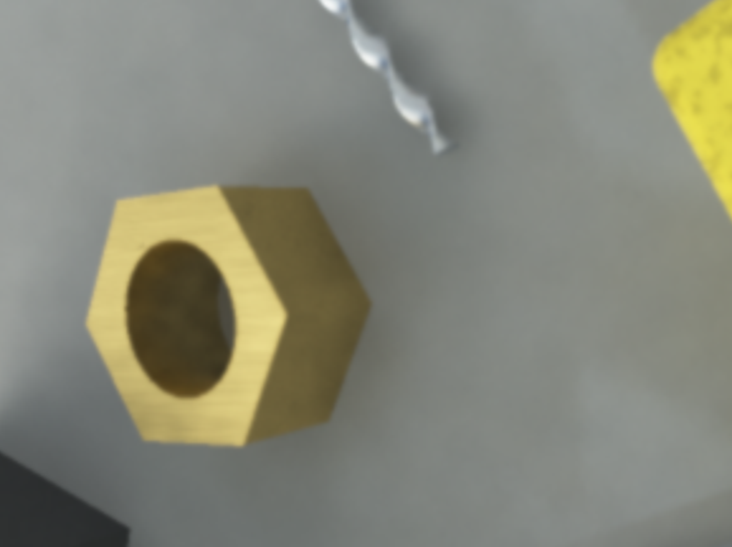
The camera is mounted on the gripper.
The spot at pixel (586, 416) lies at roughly 14.1 centimeters from the camera.
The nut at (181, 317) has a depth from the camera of 17.7 centimeters.
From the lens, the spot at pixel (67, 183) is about 20.7 centimeters away.
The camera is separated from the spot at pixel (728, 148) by 8.8 centimeters.
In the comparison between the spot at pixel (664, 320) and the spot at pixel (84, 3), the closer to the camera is the spot at pixel (664, 320).
